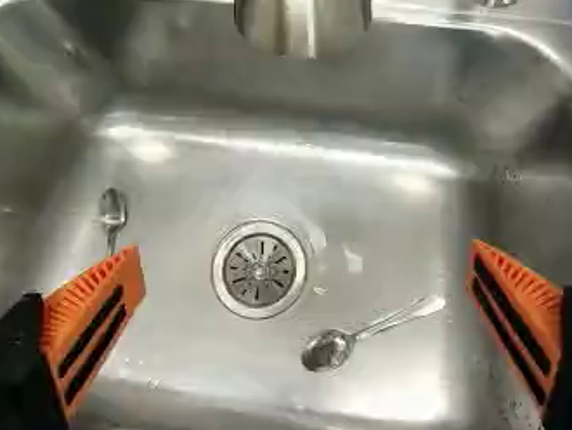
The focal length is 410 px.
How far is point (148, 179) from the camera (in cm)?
52.4
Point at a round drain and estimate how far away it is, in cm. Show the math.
Position in the image: (260, 255)
Opposite edges: (259, 221), (259, 318)
Size in pixels = 318 - 221 = 97 px
True size: about 11.2 cm
Depth = focal length * true size / size in pixels = 410 * 11.2 / 97 = 47.3 cm
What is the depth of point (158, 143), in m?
0.54
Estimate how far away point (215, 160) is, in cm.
53.2
